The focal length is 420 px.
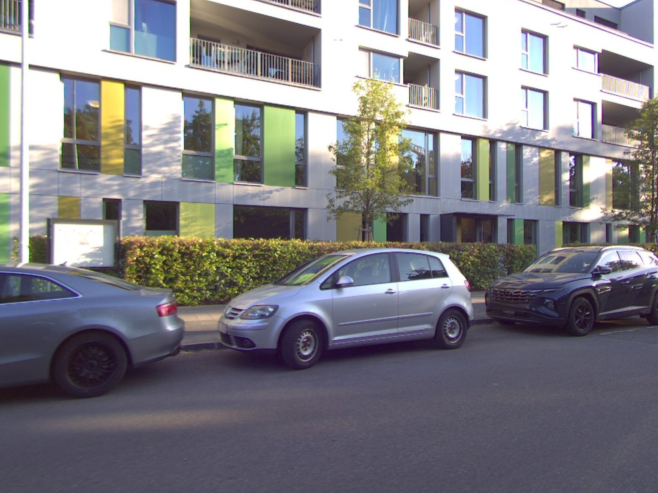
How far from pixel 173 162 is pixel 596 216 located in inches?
914

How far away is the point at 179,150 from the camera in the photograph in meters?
14.8

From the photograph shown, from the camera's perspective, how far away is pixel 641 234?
2262 centimetres

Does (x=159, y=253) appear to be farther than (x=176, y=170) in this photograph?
No

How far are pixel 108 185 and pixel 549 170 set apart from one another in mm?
21197

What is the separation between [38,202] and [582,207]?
2577 cm

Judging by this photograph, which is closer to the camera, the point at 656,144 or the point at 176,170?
the point at 176,170

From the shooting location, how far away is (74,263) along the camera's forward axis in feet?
32.6

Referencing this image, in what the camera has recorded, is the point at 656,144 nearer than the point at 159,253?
No

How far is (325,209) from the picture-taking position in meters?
17.1

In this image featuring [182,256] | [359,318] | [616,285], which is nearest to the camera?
[359,318]

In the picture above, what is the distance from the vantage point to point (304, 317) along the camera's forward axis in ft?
19.3

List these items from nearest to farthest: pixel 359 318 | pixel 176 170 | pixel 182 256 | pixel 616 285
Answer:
pixel 359 318 < pixel 616 285 < pixel 182 256 < pixel 176 170

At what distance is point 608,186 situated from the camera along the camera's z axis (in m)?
24.3

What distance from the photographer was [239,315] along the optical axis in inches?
222

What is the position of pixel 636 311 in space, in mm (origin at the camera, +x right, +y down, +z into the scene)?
(6508, 1328, 8906)

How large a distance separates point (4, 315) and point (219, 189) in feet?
37.6

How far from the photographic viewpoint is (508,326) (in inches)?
336

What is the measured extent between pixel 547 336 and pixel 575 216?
19.4 metres

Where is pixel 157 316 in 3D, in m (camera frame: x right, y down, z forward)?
(-1.95, 0.77, 4.83)

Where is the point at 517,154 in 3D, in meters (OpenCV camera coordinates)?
(9.82, -4.62, 21.95)

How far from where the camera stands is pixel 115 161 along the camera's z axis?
13.8m

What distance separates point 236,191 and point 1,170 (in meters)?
6.92
